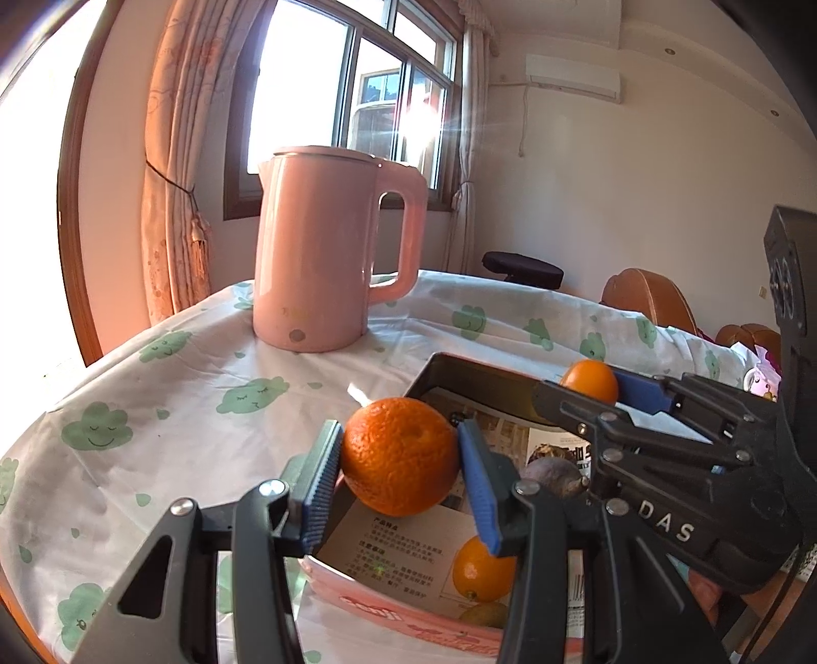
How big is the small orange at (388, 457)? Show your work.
Physical size ≈ 4.1 cm
Edges: (340, 457), (458, 457)
Size in the image = 458 − 340 = 118 px
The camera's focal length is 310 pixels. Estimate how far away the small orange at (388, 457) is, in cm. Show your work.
Depth = focal length × physical size ÷ size in the image = 310 × 4.1 ÷ 118 = 10.8 cm
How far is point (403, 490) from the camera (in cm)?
9.5
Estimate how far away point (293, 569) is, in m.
0.128
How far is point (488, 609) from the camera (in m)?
0.099
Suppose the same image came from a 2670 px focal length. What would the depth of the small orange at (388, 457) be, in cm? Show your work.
Depth = focal length × physical size ÷ size in the image = 2670 × 4.1 ÷ 118 = 92.8 cm
